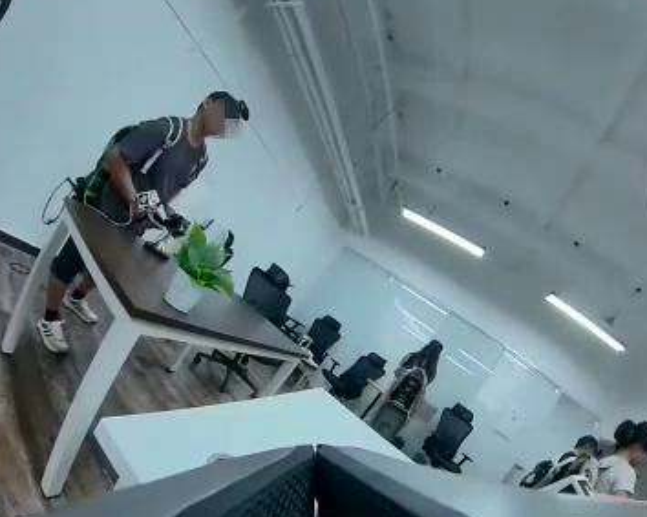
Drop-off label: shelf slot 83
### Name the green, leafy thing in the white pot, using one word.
Plant

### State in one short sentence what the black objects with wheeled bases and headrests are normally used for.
They are normally used for sitting on at a desk.

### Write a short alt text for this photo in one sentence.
A tilted view of a bright office where a person in a dark cap leans over a table.

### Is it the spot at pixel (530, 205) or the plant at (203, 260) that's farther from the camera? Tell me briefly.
That's the spot at pixel (530, 205).

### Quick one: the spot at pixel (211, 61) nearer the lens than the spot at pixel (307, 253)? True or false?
True

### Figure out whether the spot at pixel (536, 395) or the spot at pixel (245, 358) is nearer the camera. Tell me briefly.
I'd say the spot at pixel (245, 358).

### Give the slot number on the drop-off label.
Slot 83

